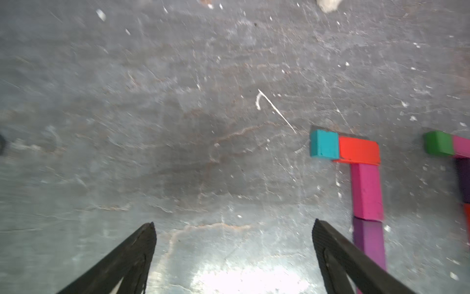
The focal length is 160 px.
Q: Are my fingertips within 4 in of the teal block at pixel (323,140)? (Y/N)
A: N.
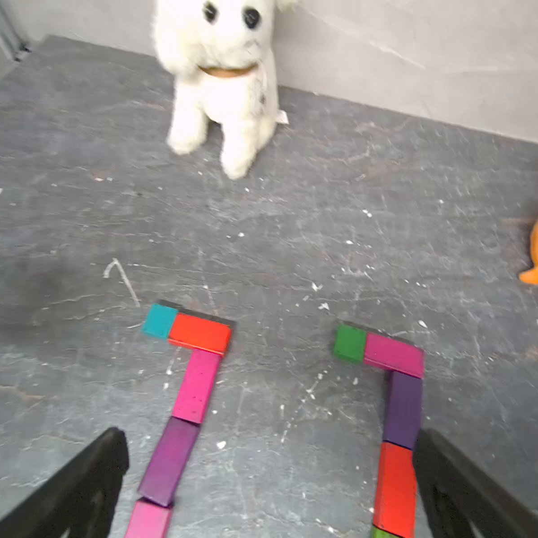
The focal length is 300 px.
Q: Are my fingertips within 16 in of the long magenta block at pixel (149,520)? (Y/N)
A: Y.
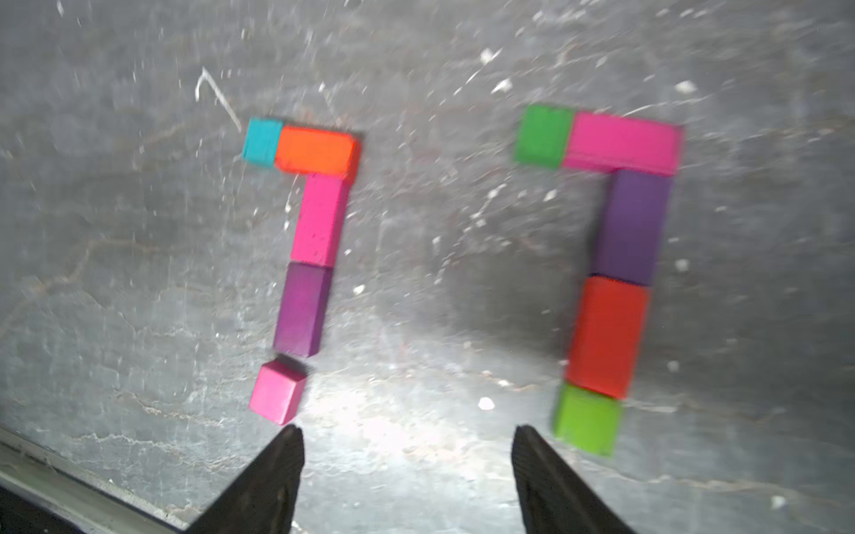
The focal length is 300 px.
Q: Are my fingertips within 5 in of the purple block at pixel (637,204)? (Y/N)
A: N.
